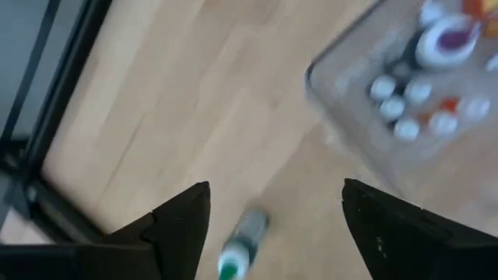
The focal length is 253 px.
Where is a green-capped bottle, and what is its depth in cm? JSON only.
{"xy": [240, 253], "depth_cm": 23.3}
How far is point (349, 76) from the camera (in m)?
0.263
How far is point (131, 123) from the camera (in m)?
0.346
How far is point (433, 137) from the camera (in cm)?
25.2
